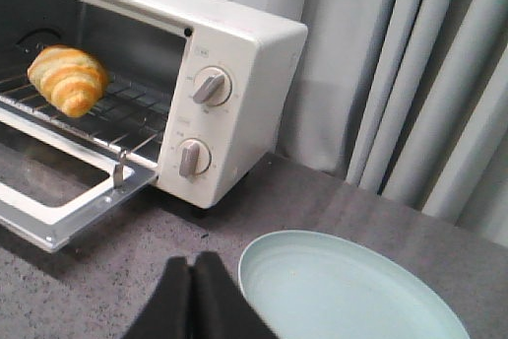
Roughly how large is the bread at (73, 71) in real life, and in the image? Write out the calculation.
Real size ≈ 7.2 cm
Edges: (46, 101), (90, 54)
Size in pixels = √((90 − 46)² + (101 − 54)²) = 64 px
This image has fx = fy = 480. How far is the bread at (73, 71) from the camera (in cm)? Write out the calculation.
Distance = focal length × real size ÷ size in pixels = 480 × 7.2 ÷ 64 = 54.0 cm
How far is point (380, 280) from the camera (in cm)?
48.2
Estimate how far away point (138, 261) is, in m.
0.429
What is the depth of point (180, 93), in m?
0.458
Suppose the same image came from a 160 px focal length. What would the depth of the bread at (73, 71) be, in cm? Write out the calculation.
Distance = focal length × real size ÷ size in pixels = 160 × 7.2 ÷ 64 = 18.0 cm
